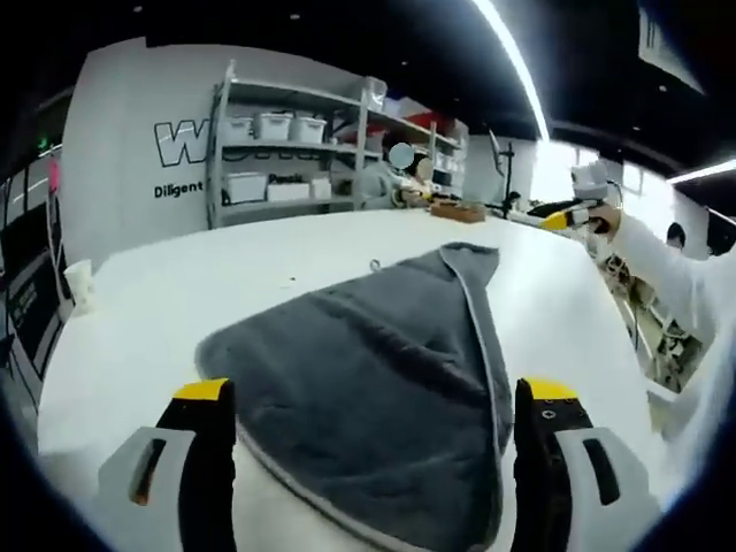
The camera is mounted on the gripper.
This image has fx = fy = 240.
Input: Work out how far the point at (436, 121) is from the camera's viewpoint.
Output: About 425.7 cm.
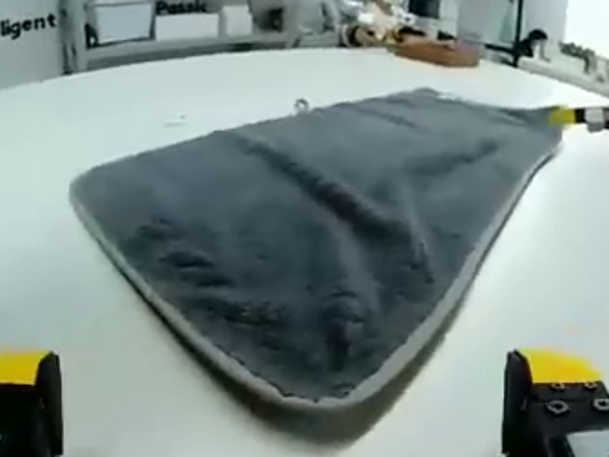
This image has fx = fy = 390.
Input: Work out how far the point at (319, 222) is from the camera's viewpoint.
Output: About 28.6 cm.
